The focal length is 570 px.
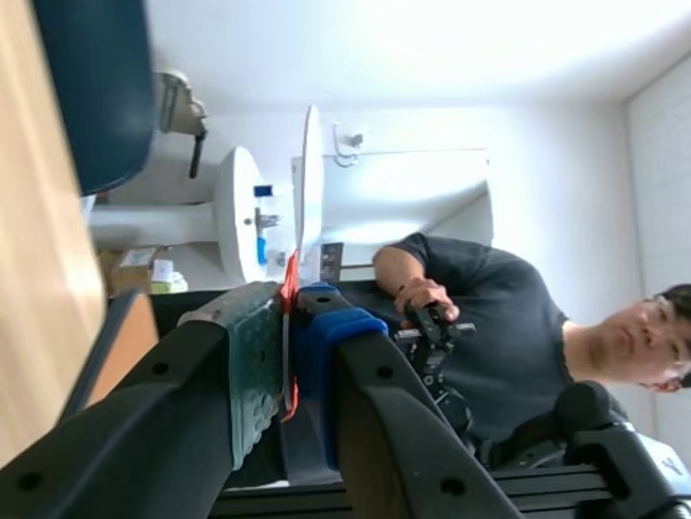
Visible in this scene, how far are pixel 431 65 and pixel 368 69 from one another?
0.817 feet

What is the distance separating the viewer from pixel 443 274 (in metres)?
1.228

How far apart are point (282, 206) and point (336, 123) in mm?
460

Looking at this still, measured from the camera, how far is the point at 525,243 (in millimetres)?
2666

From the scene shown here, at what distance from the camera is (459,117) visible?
2.701 meters

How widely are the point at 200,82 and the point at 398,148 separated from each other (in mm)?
918

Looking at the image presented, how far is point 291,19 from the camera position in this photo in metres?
1.954

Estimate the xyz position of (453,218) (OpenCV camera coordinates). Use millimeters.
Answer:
(583, -218, 3109)

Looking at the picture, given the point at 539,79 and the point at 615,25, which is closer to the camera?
the point at 615,25

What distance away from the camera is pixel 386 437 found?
0.073 m

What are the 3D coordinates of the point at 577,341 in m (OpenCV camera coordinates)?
(0.515, 0.182, 1.259)

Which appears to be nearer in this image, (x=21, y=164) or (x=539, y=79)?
(x=21, y=164)

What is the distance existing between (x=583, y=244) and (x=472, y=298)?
169.4 centimetres

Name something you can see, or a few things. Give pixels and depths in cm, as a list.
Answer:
- person (494, 331): 117.5 cm

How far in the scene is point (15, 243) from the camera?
0.436 meters

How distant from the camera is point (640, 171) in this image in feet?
8.654

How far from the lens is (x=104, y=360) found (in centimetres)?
59.3

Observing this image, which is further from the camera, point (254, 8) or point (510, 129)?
point (510, 129)
